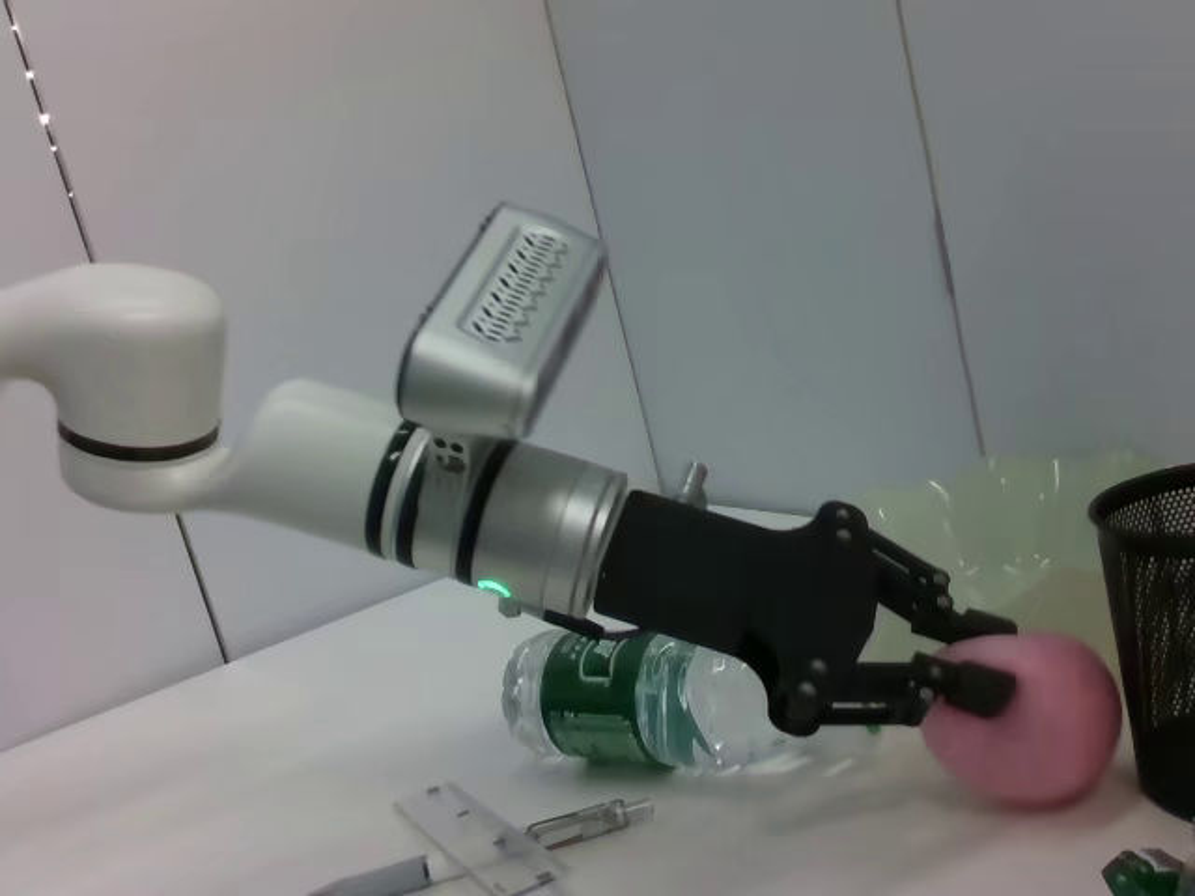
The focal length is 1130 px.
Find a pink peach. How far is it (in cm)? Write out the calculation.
Pixel: (1026, 717)
Edges: (1000, 803), (1048, 631)
Span in the image = √((1048 − 1000)² + (803 − 631)²) = 179 px
Actual span ≈ 6.6 cm
Depth = focal length × actual span / span in the image = 1130 × 6.6 / 179 = 41.7 cm
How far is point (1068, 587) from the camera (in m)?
0.48
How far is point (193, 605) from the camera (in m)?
0.85
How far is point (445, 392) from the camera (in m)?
0.35
